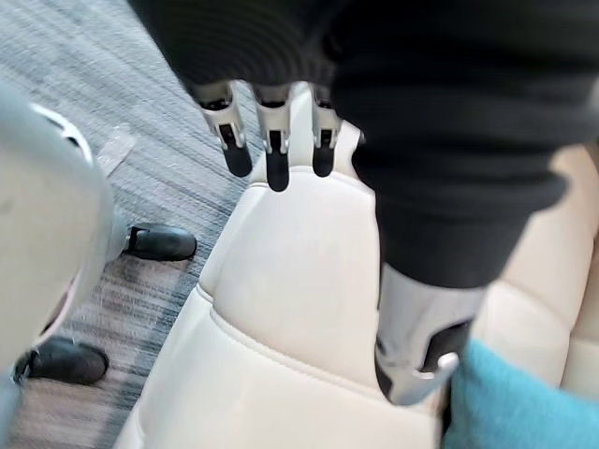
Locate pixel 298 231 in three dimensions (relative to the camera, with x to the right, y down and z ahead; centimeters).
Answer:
(-1.0, 0.0, 28.6)

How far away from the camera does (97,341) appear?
0.519m

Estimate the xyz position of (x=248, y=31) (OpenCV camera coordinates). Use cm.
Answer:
(-1.3, -4.3, 6.2)

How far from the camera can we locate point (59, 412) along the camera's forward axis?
49.3 cm

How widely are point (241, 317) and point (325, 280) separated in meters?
0.096

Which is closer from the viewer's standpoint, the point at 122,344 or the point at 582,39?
the point at 582,39

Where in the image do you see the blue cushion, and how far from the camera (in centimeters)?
(523, 402), 26.7 centimeters

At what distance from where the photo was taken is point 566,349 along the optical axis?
44.7 centimetres

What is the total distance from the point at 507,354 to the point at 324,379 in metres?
0.269

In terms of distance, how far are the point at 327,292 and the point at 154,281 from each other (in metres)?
0.442

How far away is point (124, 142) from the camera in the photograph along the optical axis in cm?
54.6

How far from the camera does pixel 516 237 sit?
0.061 metres

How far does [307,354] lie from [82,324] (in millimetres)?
484

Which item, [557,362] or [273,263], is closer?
[273,263]

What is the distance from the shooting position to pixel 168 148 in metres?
0.575

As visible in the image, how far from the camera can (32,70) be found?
50.2 centimetres

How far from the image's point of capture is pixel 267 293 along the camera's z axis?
279mm
